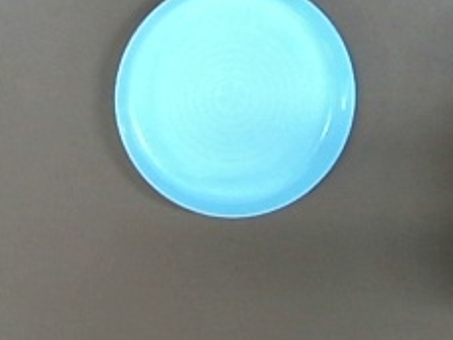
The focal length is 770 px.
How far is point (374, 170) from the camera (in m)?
0.621
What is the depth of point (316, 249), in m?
0.627
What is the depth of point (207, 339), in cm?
63.2
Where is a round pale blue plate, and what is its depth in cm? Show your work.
Location: (237, 92)
Edges: (116, 97), (354, 97)
Apparent span = 354 - 116 = 238 px
Real span ≈ 18.5 cm
Depth = focal length · real span / apparent span = 770 · 18.5 / 238 = 59.9 cm
